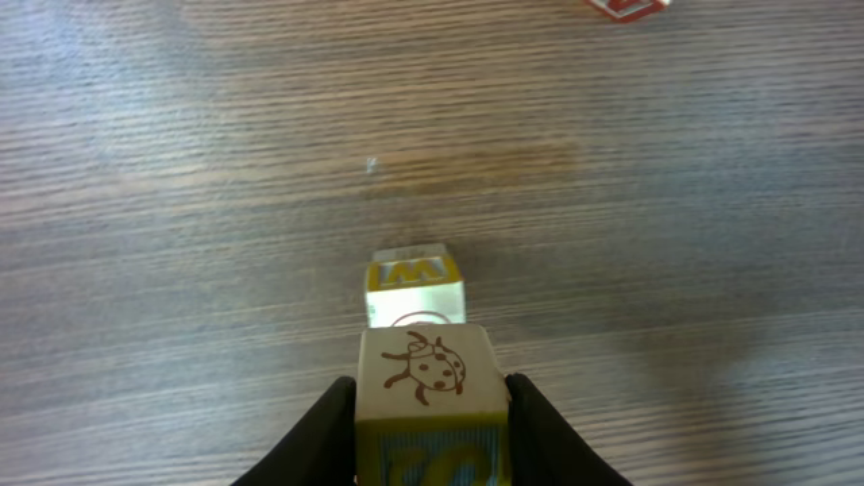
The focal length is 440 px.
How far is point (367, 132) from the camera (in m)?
0.177
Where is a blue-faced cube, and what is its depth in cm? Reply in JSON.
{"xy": [434, 397], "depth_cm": 8.2}
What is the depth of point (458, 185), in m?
0.186
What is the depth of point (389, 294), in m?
0.137
